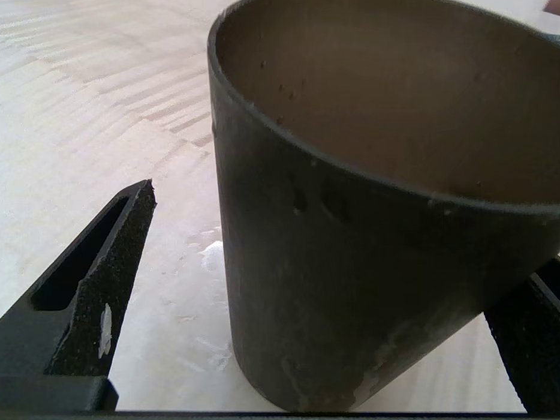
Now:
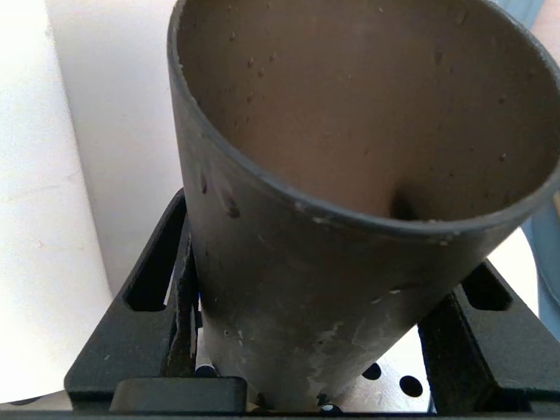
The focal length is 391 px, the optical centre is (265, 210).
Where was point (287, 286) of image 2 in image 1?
on the gripper
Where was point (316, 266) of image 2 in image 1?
on the gripper
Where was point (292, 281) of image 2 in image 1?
on the gripper
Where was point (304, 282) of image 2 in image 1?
on the gripper
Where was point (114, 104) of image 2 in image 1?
out of view
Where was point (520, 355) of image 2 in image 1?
on the gripper
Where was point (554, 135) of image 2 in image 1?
on the gripper
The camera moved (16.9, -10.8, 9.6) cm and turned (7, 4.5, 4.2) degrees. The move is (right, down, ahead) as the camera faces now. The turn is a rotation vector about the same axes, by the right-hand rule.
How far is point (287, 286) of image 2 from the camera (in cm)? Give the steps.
Match in image 1: it moves with the camera, so can't triangulate
Depth by eye ≈ 7.9 cm
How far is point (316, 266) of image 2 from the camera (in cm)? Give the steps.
Match in image 1: it moves with the camera, so can't triangulate
Depth by eye ≈ 7.0 cm
